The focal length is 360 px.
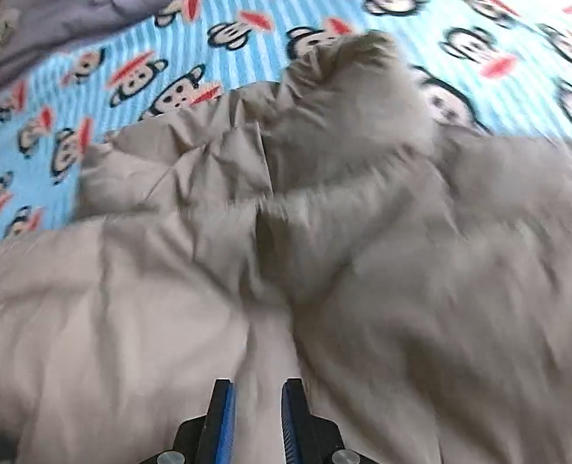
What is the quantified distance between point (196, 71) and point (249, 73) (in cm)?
6.1

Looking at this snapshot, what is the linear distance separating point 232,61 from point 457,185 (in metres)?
0.255

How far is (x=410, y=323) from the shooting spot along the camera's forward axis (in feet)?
0.403

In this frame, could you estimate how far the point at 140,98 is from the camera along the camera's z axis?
1.137 ft

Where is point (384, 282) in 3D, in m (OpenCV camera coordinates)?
(0.038, 0.018, 0.134)

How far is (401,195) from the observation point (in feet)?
0.490

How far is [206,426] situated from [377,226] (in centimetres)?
10.5

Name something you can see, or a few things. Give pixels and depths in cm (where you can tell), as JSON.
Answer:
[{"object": "beige puffer jacket", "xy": [325, 282]}, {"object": "blue striped monkey-print bedsheet", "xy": [179, 48], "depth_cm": 35.9}]

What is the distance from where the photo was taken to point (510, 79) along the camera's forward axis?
23.1 cm

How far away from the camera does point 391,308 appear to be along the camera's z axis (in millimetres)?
129

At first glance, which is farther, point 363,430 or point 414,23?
point 414,23

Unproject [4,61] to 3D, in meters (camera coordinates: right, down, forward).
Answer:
(-0.492, -0.349, 0.456)

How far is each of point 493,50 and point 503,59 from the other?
13mm

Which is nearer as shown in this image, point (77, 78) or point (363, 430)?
point (363, 430)

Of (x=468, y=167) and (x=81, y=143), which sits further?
(x=81, y=143)

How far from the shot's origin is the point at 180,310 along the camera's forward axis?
149mm

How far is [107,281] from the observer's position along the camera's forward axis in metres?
0.153

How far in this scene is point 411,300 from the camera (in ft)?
0.415
